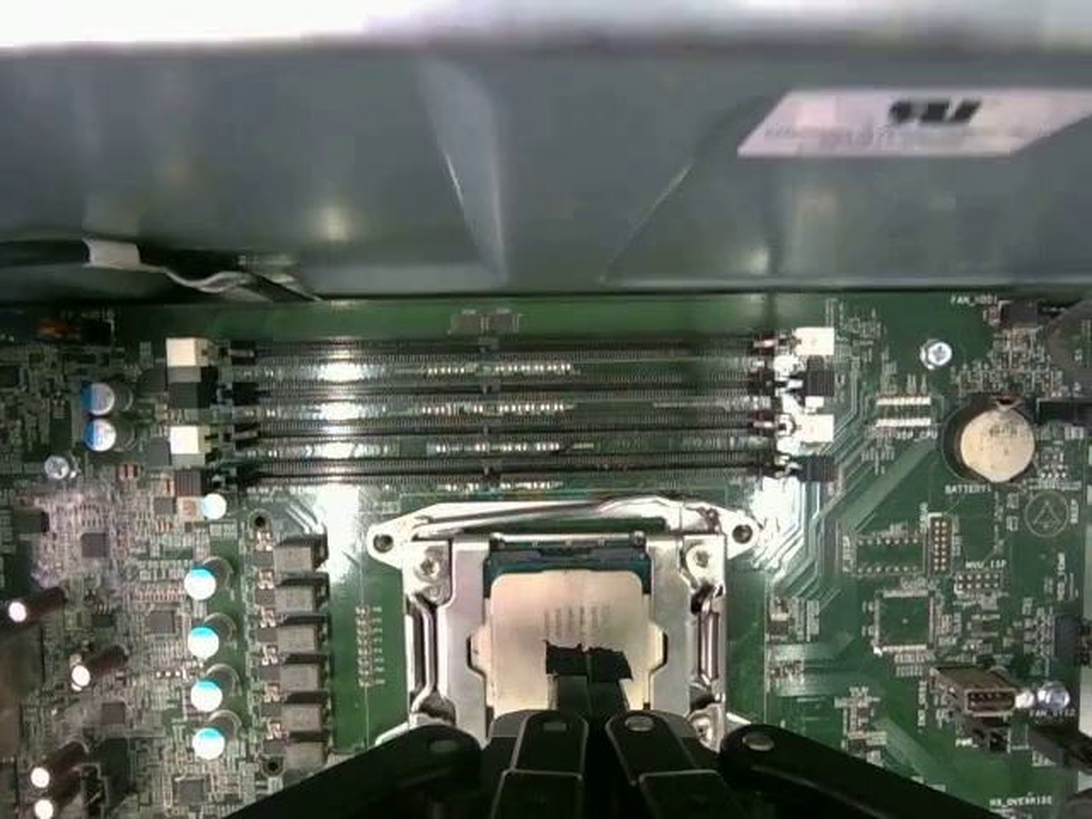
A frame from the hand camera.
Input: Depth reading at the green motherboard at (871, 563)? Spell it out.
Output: Seven inches.
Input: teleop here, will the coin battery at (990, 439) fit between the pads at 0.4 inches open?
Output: Nope.
